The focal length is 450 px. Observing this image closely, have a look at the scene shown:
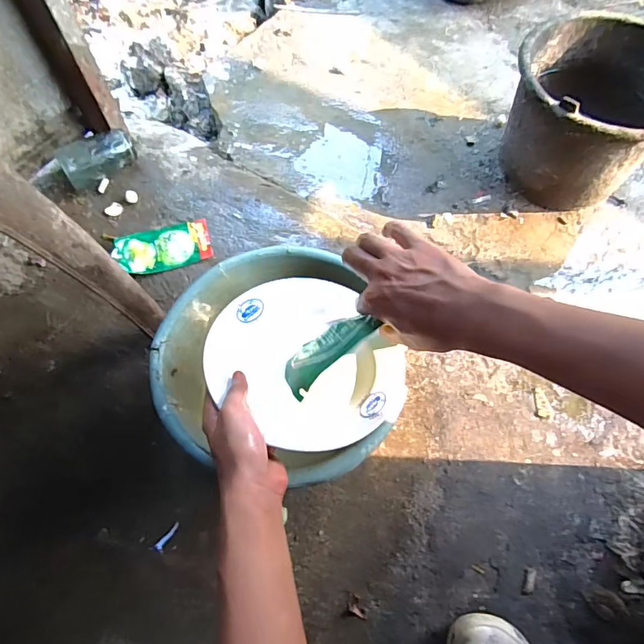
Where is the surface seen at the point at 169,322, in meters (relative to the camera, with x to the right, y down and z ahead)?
(-0.176, 0.001, 0.522)

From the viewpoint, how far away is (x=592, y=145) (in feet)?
2.35

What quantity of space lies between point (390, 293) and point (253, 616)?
263mm

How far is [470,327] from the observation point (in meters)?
0.33

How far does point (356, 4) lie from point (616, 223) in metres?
0.90

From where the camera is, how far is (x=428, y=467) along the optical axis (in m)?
0.62

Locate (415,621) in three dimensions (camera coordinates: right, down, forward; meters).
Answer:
(0.115, 0.368, 0.530)

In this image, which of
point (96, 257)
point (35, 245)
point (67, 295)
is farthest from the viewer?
point (67, 295)

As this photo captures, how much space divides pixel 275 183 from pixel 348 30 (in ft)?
1.84

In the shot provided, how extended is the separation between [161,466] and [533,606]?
520 mm

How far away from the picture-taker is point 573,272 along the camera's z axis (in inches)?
32.41

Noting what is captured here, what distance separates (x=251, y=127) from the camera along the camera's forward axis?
101.2 cm

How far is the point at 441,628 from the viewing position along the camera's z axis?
0.53 m

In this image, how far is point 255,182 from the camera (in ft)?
2.94

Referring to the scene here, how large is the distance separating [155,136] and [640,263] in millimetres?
1003

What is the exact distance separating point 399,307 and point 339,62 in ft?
3.15

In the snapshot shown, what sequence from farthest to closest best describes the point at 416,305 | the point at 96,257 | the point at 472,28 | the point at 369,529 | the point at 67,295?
the point at 472,28, the point at 67,295, the point at 369,529, the point at 96,257, the point at 416,305

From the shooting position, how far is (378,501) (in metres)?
0.60

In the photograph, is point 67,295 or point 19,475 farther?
point 67,295

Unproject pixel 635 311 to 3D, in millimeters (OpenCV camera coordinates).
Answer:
(555, -18, 778)

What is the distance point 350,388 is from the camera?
476 millimetres

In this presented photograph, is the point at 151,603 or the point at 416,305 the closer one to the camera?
the point at 416,305

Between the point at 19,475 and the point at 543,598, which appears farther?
the point at 19,475
